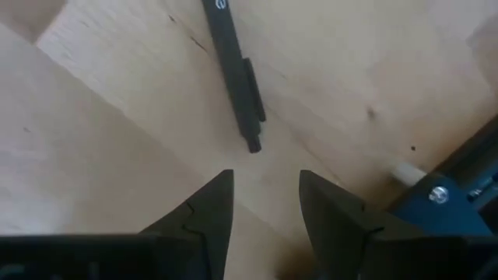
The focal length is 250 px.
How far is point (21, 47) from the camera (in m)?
0.10
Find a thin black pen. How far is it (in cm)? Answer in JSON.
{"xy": [234, 74], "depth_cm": 11.1}
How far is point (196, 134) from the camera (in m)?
0.12
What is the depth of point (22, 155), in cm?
11.3
